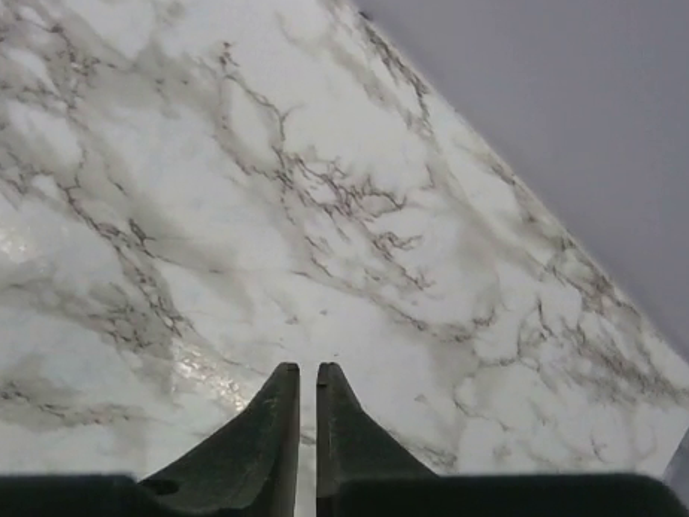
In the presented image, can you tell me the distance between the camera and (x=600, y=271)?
450mm

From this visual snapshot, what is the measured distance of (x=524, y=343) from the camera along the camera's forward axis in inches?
16.51

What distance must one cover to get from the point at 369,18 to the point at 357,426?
0.35 meters

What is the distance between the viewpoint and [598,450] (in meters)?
0.44

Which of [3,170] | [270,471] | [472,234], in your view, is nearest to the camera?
[270,471]

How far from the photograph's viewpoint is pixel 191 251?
33.8 centimetres

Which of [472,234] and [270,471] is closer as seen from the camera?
[270,471]

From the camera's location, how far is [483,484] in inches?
1.28

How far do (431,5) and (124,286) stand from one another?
0.24 m

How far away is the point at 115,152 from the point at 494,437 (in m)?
0.31

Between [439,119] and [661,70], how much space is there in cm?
14.2

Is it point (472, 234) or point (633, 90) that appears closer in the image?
point (633, 90)

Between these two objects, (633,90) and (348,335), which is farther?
(348,335)

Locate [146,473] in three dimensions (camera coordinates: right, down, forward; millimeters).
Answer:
(-111, 121, 319)

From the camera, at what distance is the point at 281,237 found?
0.36 meters

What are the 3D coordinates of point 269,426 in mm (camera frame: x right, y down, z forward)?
(-13, 29, 98)

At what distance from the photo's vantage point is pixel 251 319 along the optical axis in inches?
13.71

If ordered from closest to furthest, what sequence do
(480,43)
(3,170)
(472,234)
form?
(3,170) < (480,43) < (472,234)

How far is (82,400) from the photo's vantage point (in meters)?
0.31

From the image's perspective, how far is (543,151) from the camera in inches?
15.49

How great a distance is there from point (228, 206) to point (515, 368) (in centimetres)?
22.9

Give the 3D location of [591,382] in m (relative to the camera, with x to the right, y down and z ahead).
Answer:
(0.187, 0.094, 0.439)

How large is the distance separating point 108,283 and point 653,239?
34.8 cm
